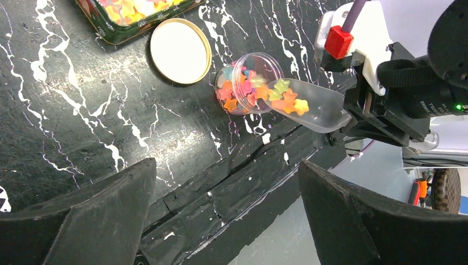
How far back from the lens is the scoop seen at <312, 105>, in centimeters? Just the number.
32.0
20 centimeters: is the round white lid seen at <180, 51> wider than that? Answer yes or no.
No
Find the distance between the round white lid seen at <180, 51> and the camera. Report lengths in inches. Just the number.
12.6
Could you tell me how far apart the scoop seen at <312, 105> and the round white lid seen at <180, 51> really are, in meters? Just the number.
0.191
